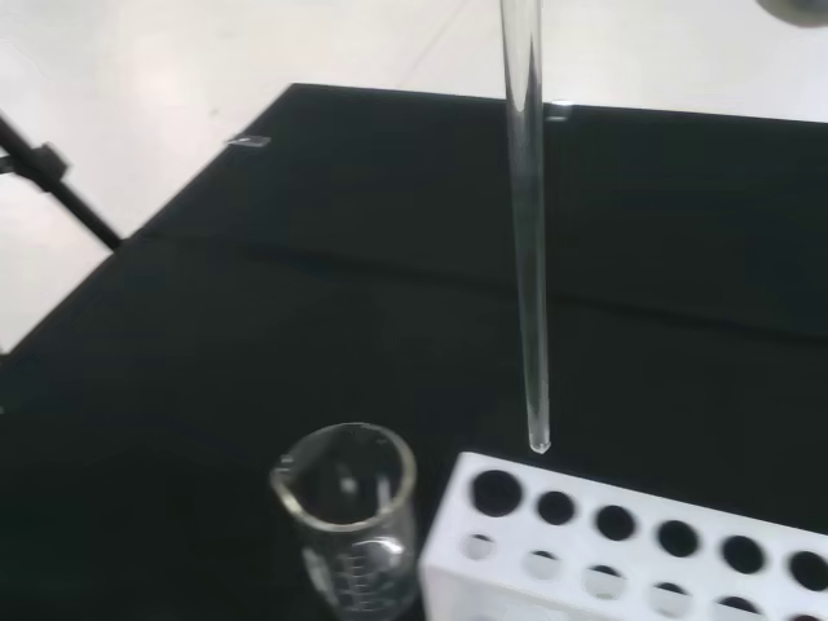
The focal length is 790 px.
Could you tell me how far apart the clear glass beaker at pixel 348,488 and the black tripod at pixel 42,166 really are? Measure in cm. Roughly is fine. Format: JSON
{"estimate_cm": 46}
